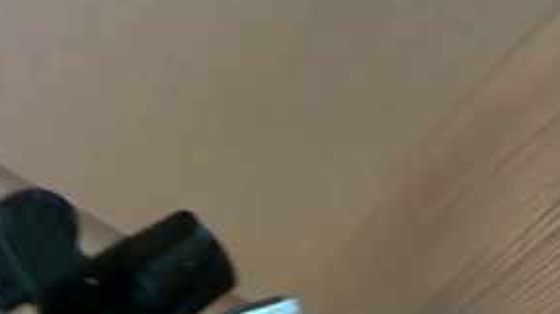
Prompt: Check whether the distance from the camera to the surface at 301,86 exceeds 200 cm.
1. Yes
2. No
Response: 2

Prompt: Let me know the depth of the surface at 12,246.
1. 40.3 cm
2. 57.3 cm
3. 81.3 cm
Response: 1

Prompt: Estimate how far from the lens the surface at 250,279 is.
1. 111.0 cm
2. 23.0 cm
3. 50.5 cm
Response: 1

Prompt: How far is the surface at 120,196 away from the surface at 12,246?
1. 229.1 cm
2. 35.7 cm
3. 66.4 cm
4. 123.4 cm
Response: 3

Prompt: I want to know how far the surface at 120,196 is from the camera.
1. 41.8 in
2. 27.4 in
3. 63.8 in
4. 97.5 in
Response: 1

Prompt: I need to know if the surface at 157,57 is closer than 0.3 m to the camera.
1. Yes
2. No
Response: 2

